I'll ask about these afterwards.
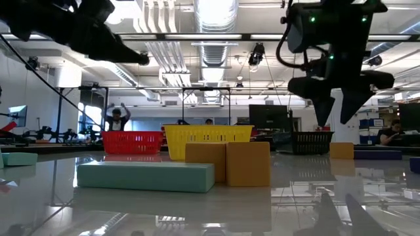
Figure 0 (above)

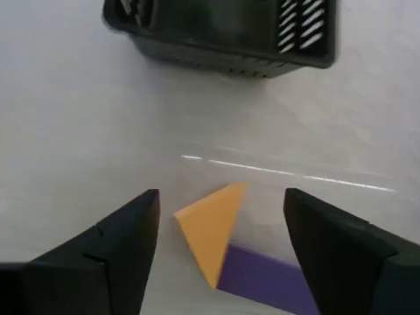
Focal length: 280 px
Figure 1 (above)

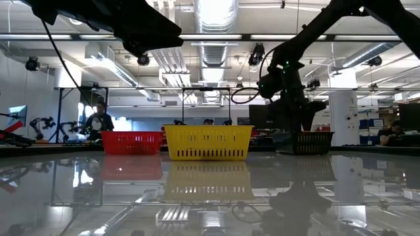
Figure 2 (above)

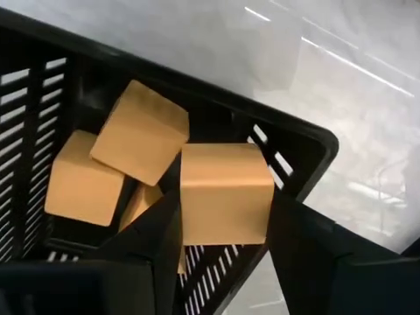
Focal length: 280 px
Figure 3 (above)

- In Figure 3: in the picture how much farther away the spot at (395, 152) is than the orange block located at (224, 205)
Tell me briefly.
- My estimate is 3 inches.
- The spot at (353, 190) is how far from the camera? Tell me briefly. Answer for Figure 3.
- Estimated at 8 inches.
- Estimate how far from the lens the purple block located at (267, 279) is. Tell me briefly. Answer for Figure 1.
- It's 7 inches away.
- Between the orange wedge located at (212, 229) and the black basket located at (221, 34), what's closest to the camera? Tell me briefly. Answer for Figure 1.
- The orange wedge is nearer the lens.
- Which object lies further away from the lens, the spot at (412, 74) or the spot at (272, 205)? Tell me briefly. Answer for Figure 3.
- Looks like the spot at (412, 74).
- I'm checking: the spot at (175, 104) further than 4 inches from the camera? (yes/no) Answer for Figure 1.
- Yes
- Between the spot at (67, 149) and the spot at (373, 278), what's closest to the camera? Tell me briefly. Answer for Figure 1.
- The spot at (373, 278).
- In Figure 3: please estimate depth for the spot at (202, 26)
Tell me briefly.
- I'd say 5 inches.
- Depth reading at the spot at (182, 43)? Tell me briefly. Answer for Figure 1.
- That's 5 inches.
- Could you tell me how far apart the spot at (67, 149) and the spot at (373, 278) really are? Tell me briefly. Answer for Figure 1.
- 6 inches or so.
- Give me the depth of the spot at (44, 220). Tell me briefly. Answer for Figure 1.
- Depth: 6 inches.
